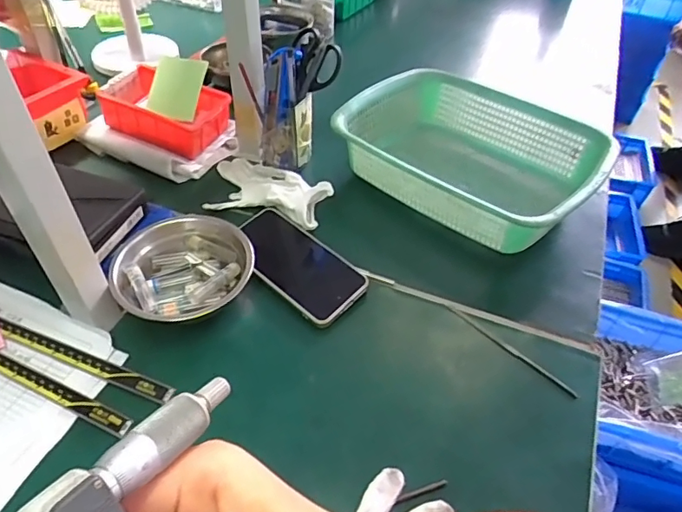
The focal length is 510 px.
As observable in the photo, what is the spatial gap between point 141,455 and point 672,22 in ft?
4.923

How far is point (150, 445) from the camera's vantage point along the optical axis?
0.578 ft

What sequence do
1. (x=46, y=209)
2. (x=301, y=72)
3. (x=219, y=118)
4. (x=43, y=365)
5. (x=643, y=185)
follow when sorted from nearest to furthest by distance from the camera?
(x=46, y=209) < (x=43, y=365) < (x=301, y=72) < (x=219, y=118) < (x=643, y=185)

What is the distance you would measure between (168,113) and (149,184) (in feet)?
0.317

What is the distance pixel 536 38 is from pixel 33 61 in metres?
0.967

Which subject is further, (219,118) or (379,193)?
(219,118)

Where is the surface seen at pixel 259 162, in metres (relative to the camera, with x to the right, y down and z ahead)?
(-0.104, -0.119, 0.653)

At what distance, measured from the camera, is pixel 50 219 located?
1.242 ft

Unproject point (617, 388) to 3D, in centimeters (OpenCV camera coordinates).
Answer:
(53.5, 25.6, 99.6)

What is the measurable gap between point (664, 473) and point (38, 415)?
938 millimetres

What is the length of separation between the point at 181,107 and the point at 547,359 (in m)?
0.527

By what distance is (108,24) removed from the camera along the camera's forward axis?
0.902 metres

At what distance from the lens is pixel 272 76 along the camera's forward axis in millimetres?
590

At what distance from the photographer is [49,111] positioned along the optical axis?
636mm

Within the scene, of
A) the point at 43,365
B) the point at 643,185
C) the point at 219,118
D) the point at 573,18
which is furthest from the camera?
the point at 643,185

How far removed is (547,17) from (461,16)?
30.3cm

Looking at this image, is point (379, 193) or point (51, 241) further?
point (379, 193)

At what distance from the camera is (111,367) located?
17.81 inches

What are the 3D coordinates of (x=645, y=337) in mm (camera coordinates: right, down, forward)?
(604, 161, 1022)

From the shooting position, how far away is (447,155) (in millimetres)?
717

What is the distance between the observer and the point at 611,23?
35.56 inches

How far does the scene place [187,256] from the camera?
0.500 m

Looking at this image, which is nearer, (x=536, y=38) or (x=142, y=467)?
(x=142, y=467)
